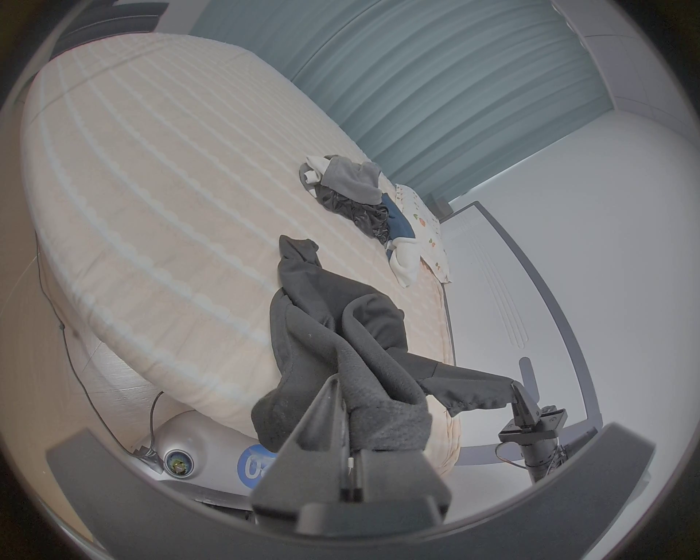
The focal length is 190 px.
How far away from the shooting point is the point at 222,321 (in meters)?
0.205

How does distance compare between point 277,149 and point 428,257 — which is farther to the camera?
point 428,257

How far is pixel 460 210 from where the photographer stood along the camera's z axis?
1.255 meters

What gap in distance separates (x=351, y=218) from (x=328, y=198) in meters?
0.109

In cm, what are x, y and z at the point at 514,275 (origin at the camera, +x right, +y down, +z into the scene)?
(70.4, -2.0, 64.7)

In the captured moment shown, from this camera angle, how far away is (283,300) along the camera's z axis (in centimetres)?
26.1

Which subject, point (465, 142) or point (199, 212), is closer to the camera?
point (199, 212)

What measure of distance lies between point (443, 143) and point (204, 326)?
182.0 centimetres

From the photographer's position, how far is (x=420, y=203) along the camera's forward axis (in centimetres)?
116.6

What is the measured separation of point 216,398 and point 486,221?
53.82 inches

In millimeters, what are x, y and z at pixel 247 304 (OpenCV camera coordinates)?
(-139, 34, 238)

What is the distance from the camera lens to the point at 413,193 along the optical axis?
1178mm

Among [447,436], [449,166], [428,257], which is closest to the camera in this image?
[447,436]

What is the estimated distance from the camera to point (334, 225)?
0.474 meters

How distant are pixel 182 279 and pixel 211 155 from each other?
0.265 m

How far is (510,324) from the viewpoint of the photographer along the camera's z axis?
54.6 centimetres

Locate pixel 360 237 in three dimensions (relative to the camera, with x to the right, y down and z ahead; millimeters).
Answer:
(34, -125, 554)

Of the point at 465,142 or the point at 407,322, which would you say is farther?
the point at 465,142

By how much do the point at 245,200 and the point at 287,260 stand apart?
0.144 m

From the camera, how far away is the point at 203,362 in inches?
6.72

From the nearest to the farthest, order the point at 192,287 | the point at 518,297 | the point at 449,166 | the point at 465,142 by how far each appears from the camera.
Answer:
the point at 192,287
the point at 518,297
the point at 465,142
the point at 449,166

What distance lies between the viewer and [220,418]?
17.5 cm

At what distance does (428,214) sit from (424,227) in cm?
46.4
